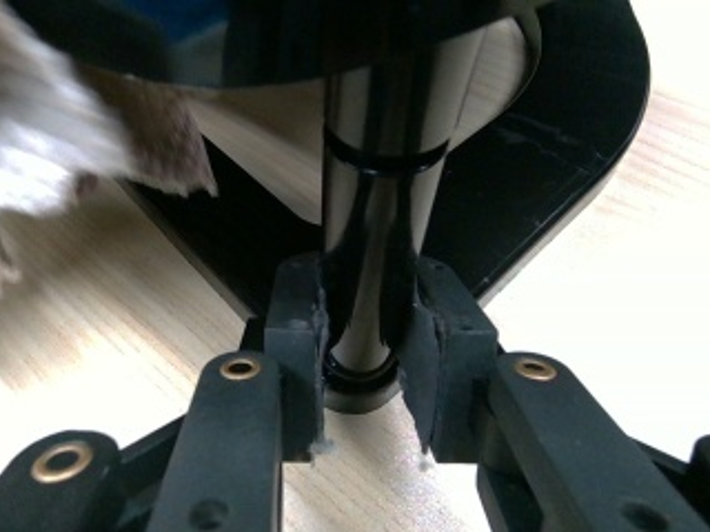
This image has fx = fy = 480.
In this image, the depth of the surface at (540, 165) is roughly 13.7 cm.
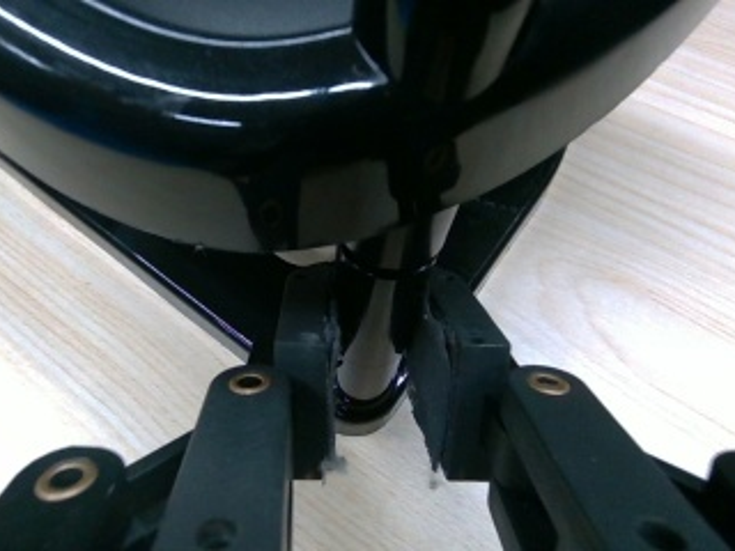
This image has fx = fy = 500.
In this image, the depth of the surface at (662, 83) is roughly 22.6 cm.
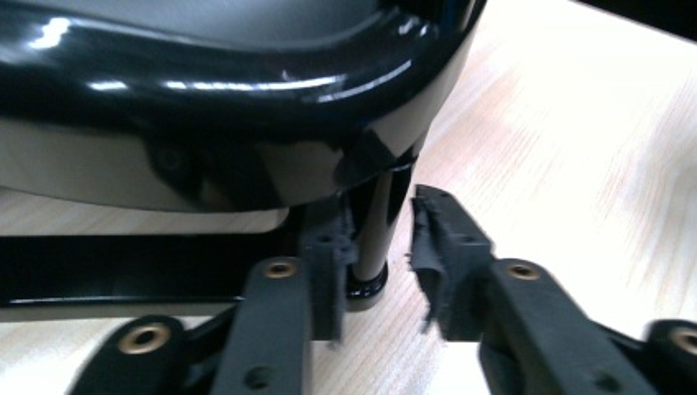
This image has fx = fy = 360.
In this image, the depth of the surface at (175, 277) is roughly 12.3 cm.
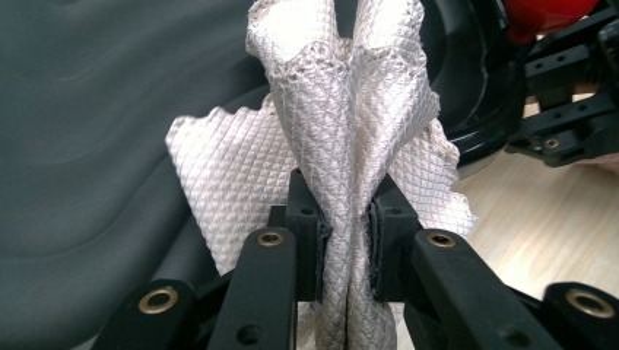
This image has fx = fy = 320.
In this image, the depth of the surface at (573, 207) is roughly 23.4 cm.
